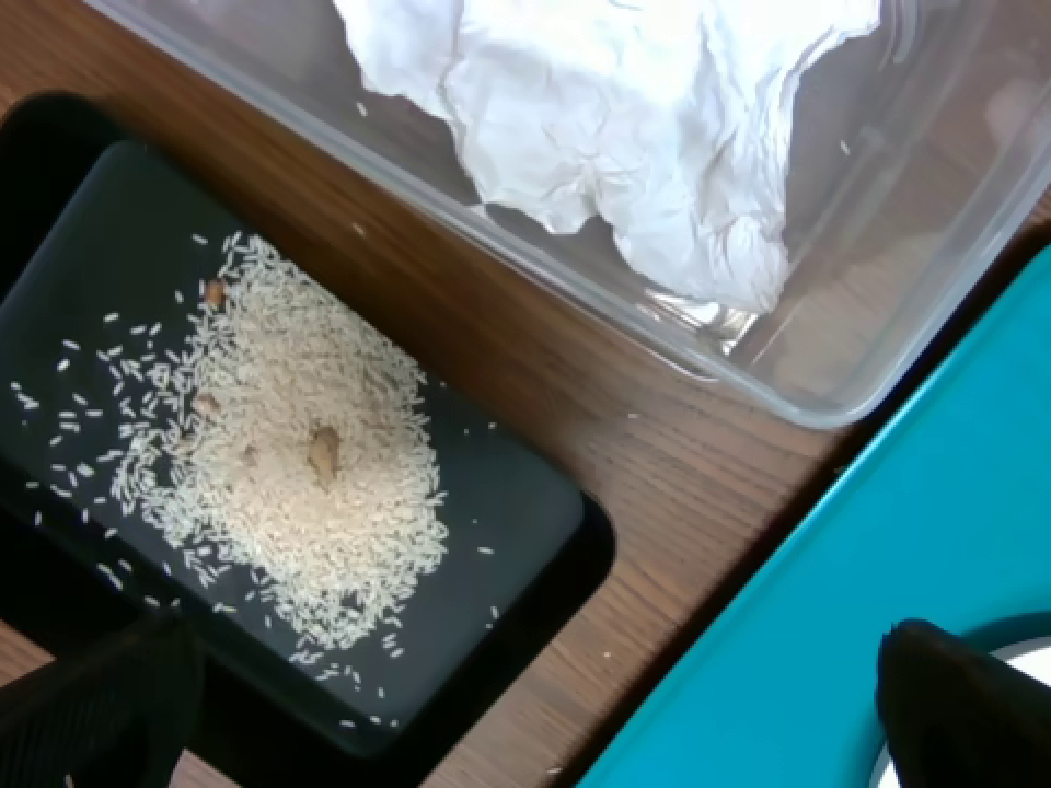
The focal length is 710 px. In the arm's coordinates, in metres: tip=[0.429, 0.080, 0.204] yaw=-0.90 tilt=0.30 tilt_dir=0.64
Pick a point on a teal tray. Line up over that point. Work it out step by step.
Teal tray: at (1030, 515)
Spot straight below the gripper: (538, 403)
Offset right in the picture ≈ 0.215 m
Offset up in the picture ≈ -0.048 m
Picture right, in the arm's axes = (cos(yaw), sin(yaw)) = (cos(-0.90), sin(-0.90)) = (0.622, -0.783)
Picture up, in the arm's axes = (-sin(yaw), cos(yaw)) = (0.783, 0.622)
Move = offset right · picture right + offset up · picture up = 0.215 · (0.622, -0.783) + (-0.048) · (0.783, 0.622) = (0.096, -0.198) m
Goal = tip + move = (0.429, 0.080) + (0.096, -0.198) = (0.525, -0.118) m
Distance to move = √(0.096² + (-0.198)²) = 0.220 m
Already lined up (within 0.02 m)? 0.220 ≥ 0.02, so no
